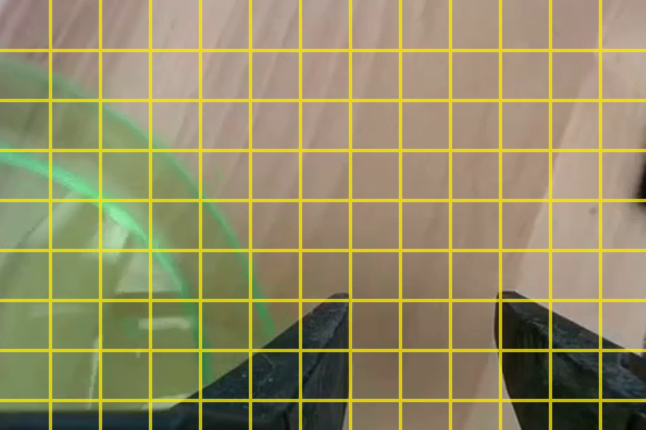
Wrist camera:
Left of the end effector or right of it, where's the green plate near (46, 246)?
left
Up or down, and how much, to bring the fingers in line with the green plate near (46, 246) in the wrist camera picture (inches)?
up 0.7
